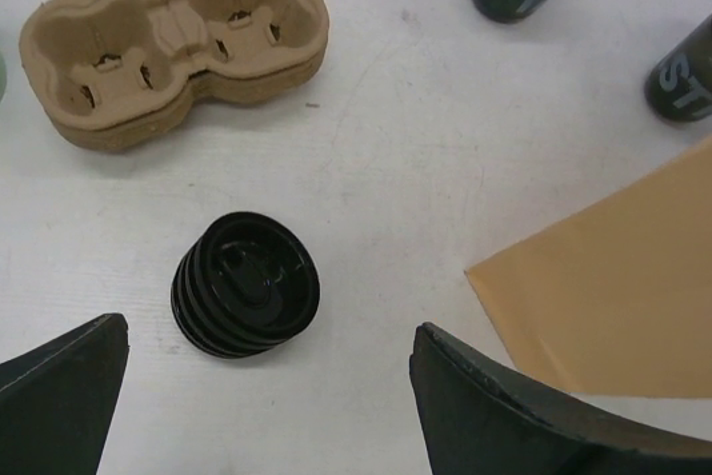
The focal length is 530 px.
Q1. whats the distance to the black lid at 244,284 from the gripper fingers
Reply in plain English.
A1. Measured from the fingertips, the black lid at 244,284 is 19.8 centimeters away.

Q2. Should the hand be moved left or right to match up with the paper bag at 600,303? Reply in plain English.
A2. Compared with the jaws, the paper bag is off to the right.

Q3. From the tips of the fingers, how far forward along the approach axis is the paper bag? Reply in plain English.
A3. In the pointing direction, the distance still to close between the jaws and the paper bag is 9.3 centimeters.

